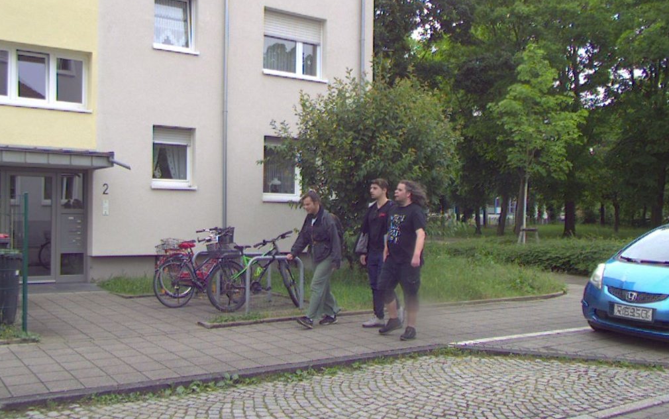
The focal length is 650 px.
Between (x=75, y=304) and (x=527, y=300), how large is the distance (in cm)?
723

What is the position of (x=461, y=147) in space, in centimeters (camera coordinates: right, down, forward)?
(715, -343, 3921)

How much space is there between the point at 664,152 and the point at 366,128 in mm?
24518

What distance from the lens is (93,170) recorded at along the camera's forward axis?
12.2 meters

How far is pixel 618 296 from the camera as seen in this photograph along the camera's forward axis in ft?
27.4

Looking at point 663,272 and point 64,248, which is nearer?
point 663,272

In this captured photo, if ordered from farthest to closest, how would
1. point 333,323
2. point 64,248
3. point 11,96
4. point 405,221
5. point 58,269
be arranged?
point 58,269 > point 64,248 > point 11,96 > point 333,323 > point 405,221

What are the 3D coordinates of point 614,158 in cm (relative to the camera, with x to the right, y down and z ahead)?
(1318, -236, 3348)

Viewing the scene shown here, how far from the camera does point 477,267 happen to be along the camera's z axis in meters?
12.6

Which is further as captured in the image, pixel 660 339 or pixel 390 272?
pixel 660 339

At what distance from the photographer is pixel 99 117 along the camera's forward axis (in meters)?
12.2

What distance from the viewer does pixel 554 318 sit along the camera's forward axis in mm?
9672

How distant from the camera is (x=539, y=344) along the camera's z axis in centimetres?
790

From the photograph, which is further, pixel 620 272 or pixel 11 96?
pixel 11 96

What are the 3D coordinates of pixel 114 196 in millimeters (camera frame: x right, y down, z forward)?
(-4366, -247, 12449)

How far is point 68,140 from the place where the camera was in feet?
39.0

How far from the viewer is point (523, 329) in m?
8.72

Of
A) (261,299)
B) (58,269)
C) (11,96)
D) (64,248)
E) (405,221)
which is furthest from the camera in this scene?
(58,269)

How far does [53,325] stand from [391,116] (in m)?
6.99

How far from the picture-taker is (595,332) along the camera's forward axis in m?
8.81

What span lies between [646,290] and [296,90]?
23.3 ft

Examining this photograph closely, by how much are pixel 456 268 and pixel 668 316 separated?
420 centimetres

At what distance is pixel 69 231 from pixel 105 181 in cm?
118
